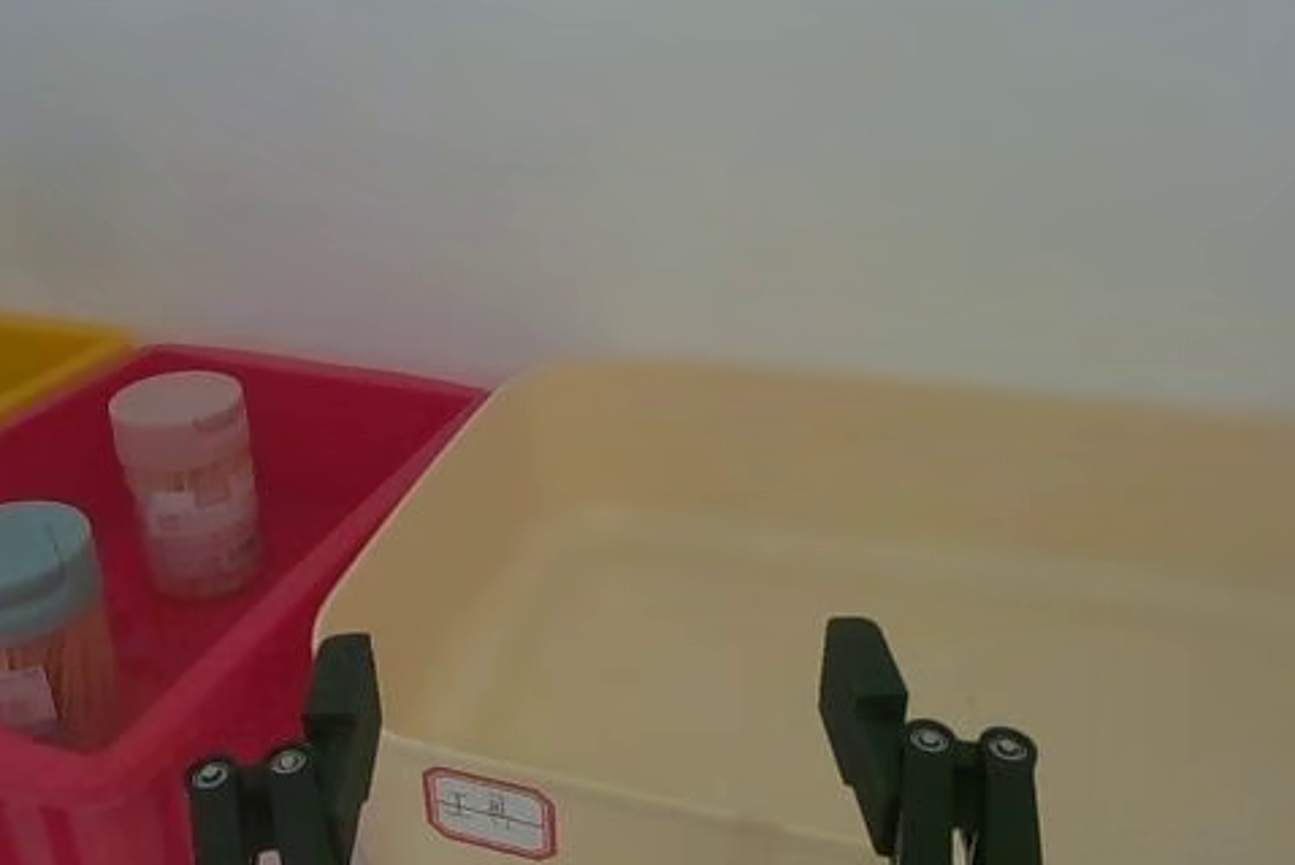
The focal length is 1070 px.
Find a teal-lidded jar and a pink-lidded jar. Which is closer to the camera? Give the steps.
Teal-lidded jar: pixel (6, 578), depth ≈ 29.8 cm
Pink-lidded jar: pixel (182, 432), depth ≈ 39.4 cm
Comparison: 29.8 < 39.4
Answer: teal-lidded jar
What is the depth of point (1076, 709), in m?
0.373
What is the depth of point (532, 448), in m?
0.455
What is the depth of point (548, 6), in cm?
41.2
